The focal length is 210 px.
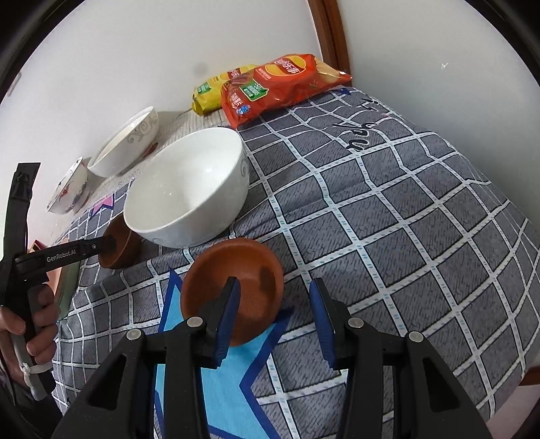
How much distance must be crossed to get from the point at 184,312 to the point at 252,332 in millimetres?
46

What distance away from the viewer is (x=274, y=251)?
0.513 ft

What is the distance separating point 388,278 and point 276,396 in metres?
0.106

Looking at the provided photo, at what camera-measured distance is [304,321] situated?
0.123 meters

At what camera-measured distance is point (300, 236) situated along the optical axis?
15.7 cm

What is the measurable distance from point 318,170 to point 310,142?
57 millimetres

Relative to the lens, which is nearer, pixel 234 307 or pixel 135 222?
pixel 234 307

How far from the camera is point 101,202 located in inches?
11.36

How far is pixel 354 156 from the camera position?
0.550 ft

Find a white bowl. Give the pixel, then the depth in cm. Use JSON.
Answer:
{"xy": [189, 189], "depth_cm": 20.1}

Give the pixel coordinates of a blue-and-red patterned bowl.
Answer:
(69,189)

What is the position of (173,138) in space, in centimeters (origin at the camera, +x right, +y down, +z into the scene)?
(-19.4, -17.8, 34.1)

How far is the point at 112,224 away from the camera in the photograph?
0.199 m

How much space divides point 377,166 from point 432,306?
12.8cm

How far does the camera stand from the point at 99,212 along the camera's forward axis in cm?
28.0

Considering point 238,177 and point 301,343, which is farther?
point 238,177

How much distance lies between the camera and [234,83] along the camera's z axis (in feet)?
0.822

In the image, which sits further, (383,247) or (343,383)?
(383,247)

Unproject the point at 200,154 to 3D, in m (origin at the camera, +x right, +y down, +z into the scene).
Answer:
(-0.076, -0.078, 0.196)
